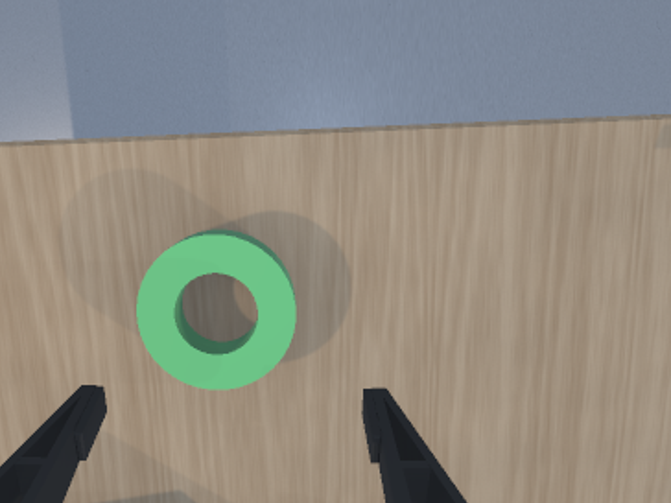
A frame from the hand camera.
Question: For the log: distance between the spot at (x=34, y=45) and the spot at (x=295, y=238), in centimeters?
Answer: 82

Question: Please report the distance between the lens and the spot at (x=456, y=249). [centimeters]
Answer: 27

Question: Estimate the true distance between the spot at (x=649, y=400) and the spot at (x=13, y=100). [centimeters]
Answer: 91

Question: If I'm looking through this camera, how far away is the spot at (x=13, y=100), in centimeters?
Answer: 92

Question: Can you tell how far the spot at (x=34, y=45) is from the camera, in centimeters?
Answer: 91

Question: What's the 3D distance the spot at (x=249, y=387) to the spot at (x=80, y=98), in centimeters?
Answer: 78

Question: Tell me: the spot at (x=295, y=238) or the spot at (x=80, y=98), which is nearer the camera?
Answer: spot at (x=295, y=238)

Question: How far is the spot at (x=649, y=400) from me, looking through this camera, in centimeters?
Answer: 28

